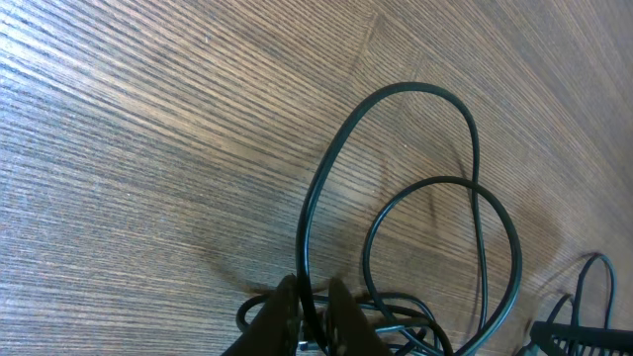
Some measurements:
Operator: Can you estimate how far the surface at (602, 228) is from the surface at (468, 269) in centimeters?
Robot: 23.3
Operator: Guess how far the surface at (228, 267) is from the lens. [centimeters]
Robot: 13.7
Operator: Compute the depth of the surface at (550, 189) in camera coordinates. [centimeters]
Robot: 27.3
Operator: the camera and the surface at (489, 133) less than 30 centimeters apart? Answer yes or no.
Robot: Yes.
